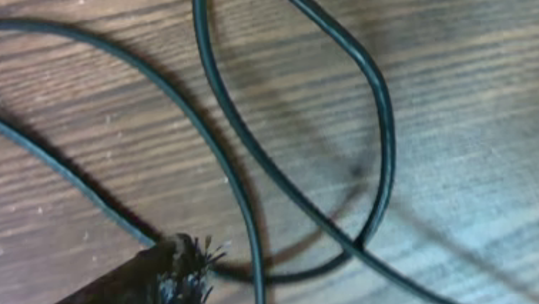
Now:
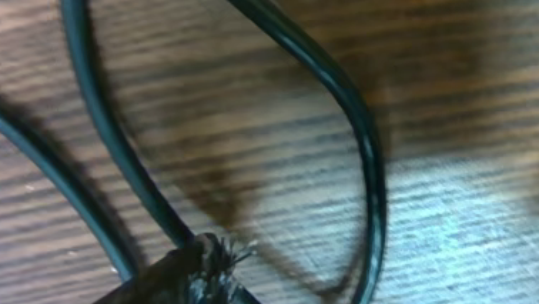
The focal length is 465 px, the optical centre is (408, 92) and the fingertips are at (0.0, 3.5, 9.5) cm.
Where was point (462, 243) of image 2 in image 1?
[451, 155]
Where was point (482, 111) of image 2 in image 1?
[457, 64]
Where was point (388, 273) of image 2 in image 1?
[401, 178]
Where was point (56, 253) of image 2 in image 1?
[190, 169]
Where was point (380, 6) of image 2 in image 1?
[390, 1]
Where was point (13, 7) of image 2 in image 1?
[172, 12]
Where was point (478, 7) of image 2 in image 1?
out of view
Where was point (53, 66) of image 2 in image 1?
[193, 47]
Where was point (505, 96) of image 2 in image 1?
[471, 53]
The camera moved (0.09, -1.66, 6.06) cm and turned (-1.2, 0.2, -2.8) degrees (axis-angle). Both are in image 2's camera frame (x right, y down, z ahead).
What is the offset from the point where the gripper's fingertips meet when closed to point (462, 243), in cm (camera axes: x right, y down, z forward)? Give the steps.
Same point in image 1: (451, 155)
Lens distortion: small
Without the rotation = (451, 155) rotated by (1.2, -0.2, 2.8) degrees = (446, 147)
Disparity in y = 147 − 243 = -96 px
Pixels from centre = 147 − 92 = 55 px
Depth = (focal length × move down − pixels from centre × move ahead) / disparity = (465 × (-1.66) − 55 × 6.06) / (-96) = (-771.9 − 333.3) / (-96) = -1105.2 / (-96) = 11.5 cm
Right of the camera = (x − centre x) × depth / focal length = (462 − 408) × 11.5 / 465 = 1.3 cm
Down from the camera = (y − centre y) × depth / focal length = (243 − 92) × 11.5 / 465 = 3.7 cm
From the fingertips = (right, down, depth) − fingertips = (1.3, 3.7, 11.5) − (0.0, 3.5, 9.5) = (1.3, 0.2, 2.0) cm
Between the fingers? no
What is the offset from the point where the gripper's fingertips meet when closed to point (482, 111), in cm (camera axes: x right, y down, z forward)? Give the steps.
Same point in image 1: (457, 64)
Lens distortion: small
Without the rotation = (457, 64) rotated by (1.2, -0.2, 2.8) degrees = (457, 57)
Disparity in y = 57 − 111 = -54 px
Pixels from centre = 57 − 92 = -35 px
Depth = (focal length × move down − pixels from centre × move ahead) / disparity = (465 × (-1.66) − (-35) × 6.06) / (-54) = (-771.9 − (-212.1)) / (-54) = -559.8 / (-54) = 10.4 cm
Right of the camera = (x − centre x) × depth / focal length = (482 − 408) × 10.4 / 465 = 1.7 cm
Down from the camera = (y − centre y) × depth / focal length = (111 − 92) × 10.4 / 465 = 0.4 cm
From the fingertips = (right, down, depth) − fingertips = (1.7, 0.4, 10.4) − (0.0, 3.5, 9.5) = (1.7, -3.1, 0.9) cm
Between the fingers? no
